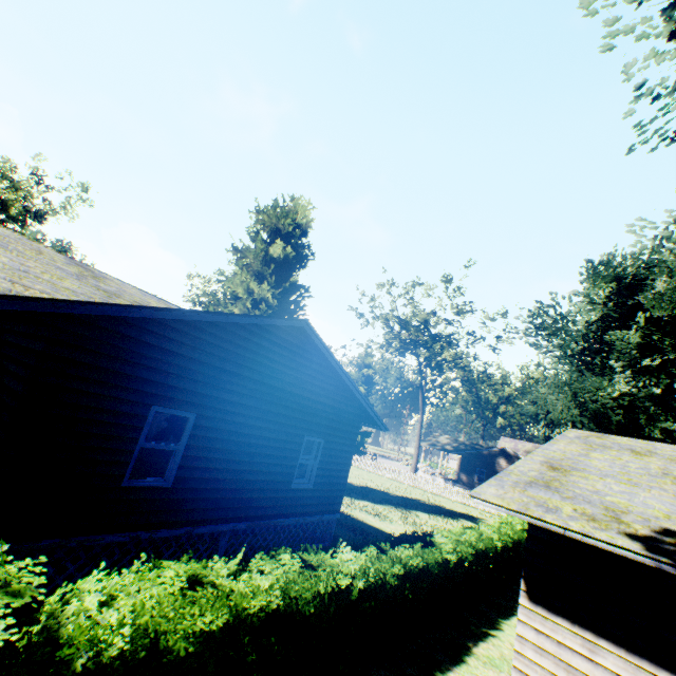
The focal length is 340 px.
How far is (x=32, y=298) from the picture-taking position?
4.93 m

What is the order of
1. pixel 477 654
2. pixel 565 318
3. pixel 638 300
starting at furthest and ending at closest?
pixel 565 318 → pixel 638 300 → pixel 477 654

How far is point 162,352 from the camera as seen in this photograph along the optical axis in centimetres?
706

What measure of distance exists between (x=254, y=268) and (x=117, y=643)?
23.5m

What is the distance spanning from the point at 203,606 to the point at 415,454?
3694 centimetres

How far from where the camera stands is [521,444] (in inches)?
3019

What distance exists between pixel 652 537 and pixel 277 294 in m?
22.5

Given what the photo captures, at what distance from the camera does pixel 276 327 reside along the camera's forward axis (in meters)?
9.53

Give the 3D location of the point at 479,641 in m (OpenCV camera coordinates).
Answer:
(3.49, 7.52, 8.38)

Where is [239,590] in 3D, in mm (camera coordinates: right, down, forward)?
(-1384, 3546, 4738)

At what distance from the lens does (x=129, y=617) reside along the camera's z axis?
3.52 meters

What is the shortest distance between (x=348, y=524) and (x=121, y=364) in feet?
42.1

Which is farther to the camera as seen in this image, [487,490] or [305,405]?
[305,405]

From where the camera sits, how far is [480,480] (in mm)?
49562

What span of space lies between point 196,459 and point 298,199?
2351cm

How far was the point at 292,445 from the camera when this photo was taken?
10.3m

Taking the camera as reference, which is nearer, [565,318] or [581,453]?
[581,453]

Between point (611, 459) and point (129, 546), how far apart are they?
1069 cm

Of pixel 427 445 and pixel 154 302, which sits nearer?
pixel 154 302

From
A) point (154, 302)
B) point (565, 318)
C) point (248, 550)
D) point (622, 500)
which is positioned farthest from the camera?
point (565, 318)

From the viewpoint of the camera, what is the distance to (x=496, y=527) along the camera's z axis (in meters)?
14.6

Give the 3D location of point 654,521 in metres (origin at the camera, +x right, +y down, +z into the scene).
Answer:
(4.79, 2.77, 5.12)

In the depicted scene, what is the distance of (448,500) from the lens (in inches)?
1302
